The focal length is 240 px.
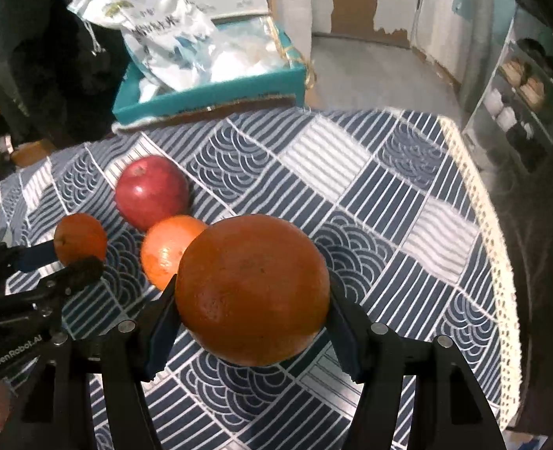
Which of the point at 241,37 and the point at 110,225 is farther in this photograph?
the point at 241,37

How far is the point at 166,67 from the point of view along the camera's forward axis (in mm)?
354

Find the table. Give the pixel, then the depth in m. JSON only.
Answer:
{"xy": [401, 200], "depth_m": 0.223}

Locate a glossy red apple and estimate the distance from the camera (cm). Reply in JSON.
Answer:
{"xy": [152, 192], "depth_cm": 17.3}

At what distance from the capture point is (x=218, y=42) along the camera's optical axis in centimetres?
32.9

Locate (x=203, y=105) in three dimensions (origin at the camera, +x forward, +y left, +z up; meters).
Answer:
(0.360, 0.120, 0.201)

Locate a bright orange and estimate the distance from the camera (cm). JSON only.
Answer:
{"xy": [165, 249], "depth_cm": 16.2}

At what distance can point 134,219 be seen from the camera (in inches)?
6.98

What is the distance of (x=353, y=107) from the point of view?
0.837m

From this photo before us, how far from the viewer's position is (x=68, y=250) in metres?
0.120

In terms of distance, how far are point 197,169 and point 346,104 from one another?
820 mm

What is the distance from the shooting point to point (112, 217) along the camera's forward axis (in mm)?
219

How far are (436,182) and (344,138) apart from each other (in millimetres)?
114

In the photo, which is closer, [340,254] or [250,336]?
[250,336]

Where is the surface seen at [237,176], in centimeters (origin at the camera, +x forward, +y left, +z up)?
(23.3, 3.8, 4.7)

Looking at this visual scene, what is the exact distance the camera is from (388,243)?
0.207m

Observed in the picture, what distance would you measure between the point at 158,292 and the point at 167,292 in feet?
0.395

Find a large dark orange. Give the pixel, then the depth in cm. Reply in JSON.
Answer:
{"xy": [251, 289], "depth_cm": 8.2}

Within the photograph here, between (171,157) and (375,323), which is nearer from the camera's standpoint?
(375,323)

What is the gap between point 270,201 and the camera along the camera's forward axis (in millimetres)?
227

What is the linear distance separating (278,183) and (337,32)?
1.481 meters
